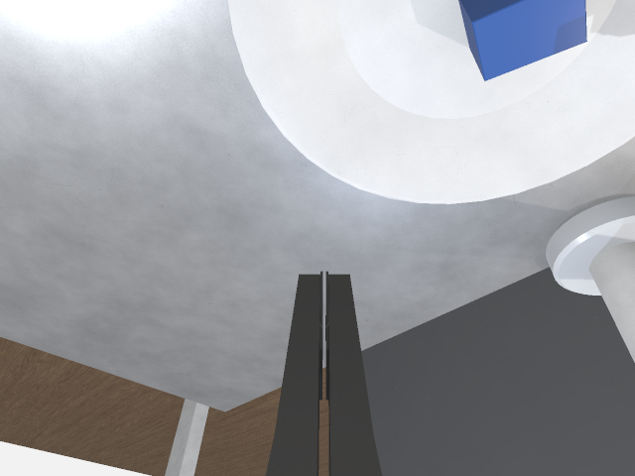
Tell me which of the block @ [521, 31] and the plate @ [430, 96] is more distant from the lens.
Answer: the plate
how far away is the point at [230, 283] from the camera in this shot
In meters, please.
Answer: roughly 0.377 meters
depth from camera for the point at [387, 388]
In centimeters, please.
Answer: roughly 78.9 centimeters
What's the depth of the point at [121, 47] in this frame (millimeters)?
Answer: roughly 223 millimeters
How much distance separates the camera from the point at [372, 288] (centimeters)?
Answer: roughly 37.2 centimeters
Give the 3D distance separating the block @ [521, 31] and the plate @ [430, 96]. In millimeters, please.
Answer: roughly 64 millimeters
